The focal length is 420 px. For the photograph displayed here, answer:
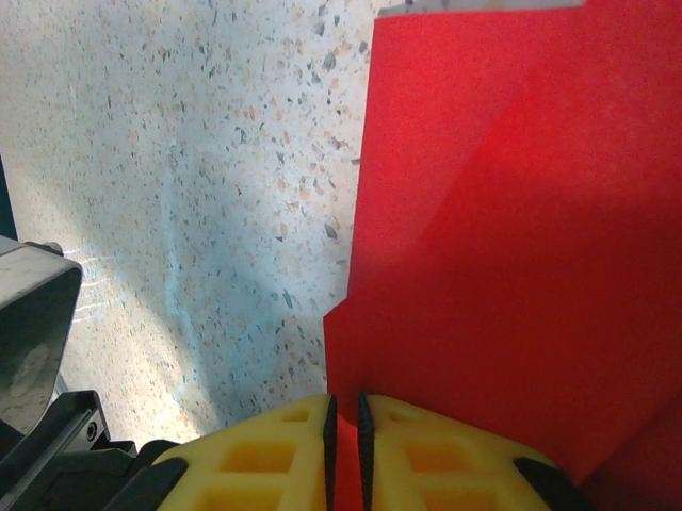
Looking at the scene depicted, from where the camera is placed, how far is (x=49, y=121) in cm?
26.7

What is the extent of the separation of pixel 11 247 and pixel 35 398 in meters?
0.038

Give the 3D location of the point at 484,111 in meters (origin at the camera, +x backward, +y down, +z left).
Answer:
(-0.061, -0.022, -0.021)

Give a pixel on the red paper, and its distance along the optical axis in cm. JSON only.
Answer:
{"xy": [512, 213], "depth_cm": 6.0}

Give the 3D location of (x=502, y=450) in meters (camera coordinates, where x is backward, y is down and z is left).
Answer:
(-0.064, 0.030, -0.025)

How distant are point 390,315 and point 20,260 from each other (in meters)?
0.068

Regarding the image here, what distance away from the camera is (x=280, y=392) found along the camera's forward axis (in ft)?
0.405

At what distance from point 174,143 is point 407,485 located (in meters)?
0.130

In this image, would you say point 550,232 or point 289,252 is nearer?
point 550,232

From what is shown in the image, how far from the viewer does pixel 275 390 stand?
0.125m

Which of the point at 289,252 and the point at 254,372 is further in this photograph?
the point at 254,372

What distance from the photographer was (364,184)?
8.1cm

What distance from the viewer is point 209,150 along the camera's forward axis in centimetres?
12.6

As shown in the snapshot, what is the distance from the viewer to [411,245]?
0.074 meters

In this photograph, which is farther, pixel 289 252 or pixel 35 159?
pixel 35 159

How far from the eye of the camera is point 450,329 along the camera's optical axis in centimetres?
7.1

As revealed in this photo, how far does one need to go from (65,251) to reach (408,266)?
1.064ft

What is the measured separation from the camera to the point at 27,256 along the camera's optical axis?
76 mm
